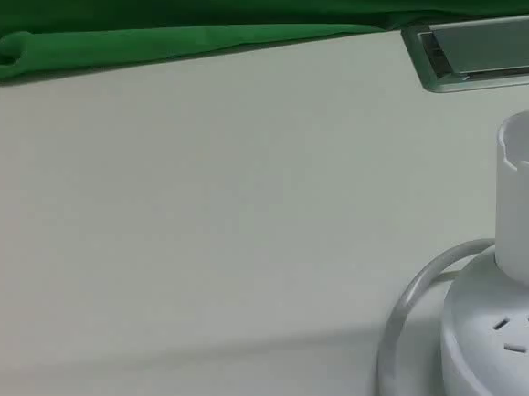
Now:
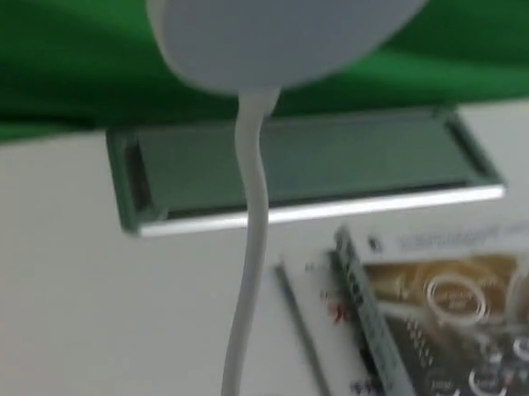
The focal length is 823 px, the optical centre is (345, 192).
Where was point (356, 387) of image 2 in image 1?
out of view
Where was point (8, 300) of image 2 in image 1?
[321, 135]
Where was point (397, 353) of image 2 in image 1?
out of view
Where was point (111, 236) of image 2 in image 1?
[415, 92]
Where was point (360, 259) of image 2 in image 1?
out of view
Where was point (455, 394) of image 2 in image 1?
out of view
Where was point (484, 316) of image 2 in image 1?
out of view
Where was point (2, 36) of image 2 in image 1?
out of view
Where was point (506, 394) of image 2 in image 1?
out of view
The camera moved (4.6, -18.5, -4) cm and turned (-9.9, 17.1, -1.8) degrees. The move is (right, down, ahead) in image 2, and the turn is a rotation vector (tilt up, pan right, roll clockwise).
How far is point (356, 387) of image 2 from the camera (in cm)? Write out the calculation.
In image 1: out of view, so can't triangulate
Depth ≈ 47.5 cm
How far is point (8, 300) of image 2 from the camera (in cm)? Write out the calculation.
In image 1: (321, 135)
Lens distortion: small
Without the rotation = (321, 135) rotated by (9.9, -17.1, 1.8) degrees = (65, -25)
Shift in y = -25 - 300 = -325 px
Pixels from centre = -25 - 192 = -217 px
Depth = (focal length * move down - pixels from centre * move ahead) / shift = (823 * (-18.5) - (-217) * (-4)) / (-325) = (-15225.5 - 868) / (-325) = -16093.5 / (-325) = 49.5 cm
